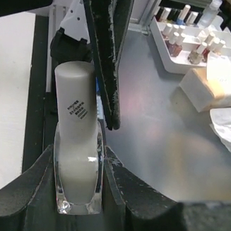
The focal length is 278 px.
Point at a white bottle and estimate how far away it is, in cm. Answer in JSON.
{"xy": [79, 172], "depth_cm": 11.4}
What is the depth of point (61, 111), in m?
0.107
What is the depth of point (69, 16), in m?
0.507
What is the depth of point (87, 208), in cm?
12.2
